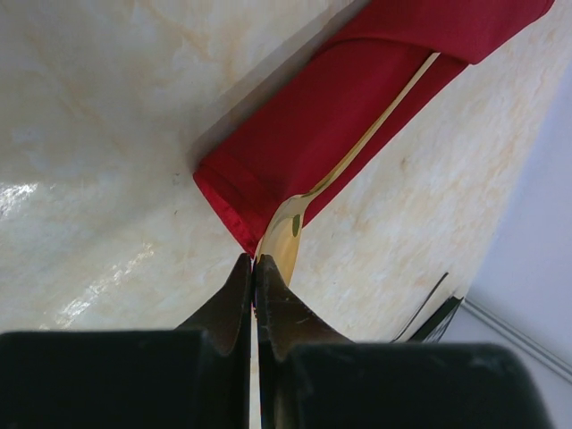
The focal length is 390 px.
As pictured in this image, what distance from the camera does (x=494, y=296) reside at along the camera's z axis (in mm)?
1013

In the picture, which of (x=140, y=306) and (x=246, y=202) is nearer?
(x=246, y=202)

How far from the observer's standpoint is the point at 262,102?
174mm

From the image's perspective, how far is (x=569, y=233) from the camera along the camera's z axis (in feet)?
2.28

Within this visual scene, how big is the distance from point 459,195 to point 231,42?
1.344 ft

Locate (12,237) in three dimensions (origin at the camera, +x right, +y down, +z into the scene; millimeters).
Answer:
(-94, 8, 125)

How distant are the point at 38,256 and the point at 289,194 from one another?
9.9cm

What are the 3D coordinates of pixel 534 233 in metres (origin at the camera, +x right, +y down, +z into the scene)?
(0.464, 0.036, 0.755)

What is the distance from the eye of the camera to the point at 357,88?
0.17 meters

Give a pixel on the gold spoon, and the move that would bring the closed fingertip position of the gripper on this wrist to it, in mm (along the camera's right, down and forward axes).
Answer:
[336,170], offset (34, -39, 27)

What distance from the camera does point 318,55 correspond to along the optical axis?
0.18 meters

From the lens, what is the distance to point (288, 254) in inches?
5.95

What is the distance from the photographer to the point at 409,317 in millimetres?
686

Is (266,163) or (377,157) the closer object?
(266,163)

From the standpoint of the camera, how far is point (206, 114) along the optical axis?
156 mm

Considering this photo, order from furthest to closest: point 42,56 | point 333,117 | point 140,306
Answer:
point 140,306 → point 333,117 → point 42,56

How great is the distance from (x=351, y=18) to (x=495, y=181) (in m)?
0.47

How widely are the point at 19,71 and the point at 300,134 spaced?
0.328ft

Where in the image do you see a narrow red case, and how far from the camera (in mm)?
[345, 125], 170 mm
